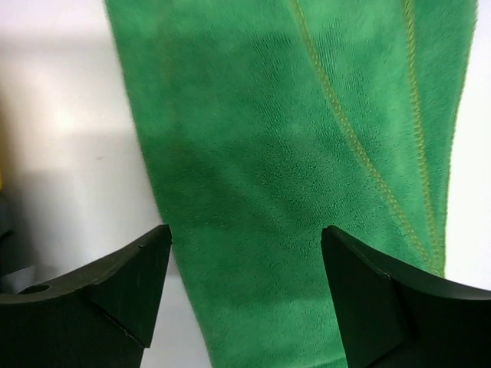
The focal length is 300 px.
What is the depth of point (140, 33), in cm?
15.7
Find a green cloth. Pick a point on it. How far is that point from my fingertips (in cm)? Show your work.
Where the fingertips would meet: pixel (245, 231), depth: about 14.9 cm
Green cloth: pixel (294, 118), depth: about 15.9 cm
Forward = object depth - fingertip depth = 15.9 - 14.9 = 1.0 cm
Right of the fingertips: about 2.6 cm
Down from the fingertips: about -5.8 cm
Total distance = sqrt(forward^2 + right^2 + down^2) = sqrt(1.0^2 + 2.6^2 + (-5.8)^2) = 6.4 cm
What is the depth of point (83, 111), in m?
0.17
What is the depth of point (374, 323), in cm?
8.8
